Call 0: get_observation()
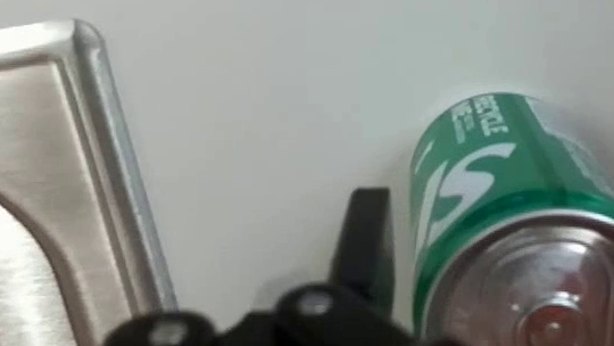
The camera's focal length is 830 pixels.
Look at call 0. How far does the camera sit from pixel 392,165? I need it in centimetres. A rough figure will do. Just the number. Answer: 27
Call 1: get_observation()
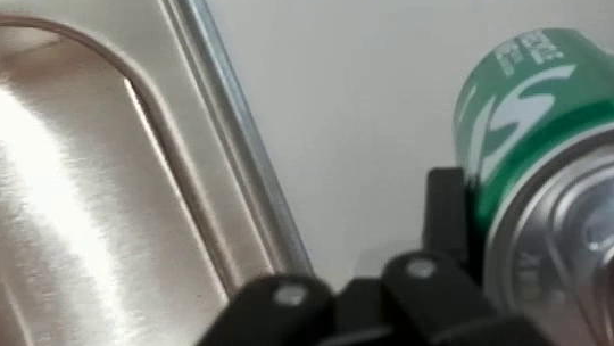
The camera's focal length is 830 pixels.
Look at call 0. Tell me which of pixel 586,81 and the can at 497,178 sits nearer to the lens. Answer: can at 497,178
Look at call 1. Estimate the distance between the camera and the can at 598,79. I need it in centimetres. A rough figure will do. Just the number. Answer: 16
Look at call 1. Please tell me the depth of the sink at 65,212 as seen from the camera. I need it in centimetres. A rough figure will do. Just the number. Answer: 35
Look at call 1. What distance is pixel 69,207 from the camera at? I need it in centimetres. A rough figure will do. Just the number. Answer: 35
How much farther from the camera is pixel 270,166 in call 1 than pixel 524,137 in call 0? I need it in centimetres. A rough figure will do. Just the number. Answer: 12
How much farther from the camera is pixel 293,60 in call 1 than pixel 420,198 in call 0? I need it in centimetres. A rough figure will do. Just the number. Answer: 9
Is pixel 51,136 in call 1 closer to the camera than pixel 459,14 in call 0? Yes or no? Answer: No.
